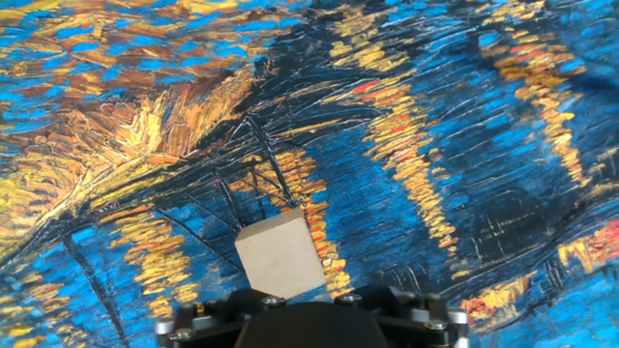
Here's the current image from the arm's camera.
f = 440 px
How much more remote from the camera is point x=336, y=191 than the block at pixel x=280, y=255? Roughly 5.9 centimetres.
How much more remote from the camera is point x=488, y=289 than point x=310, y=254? Roughly 7.3 centimetres.
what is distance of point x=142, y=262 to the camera About 40.8 centimetres from the camera.
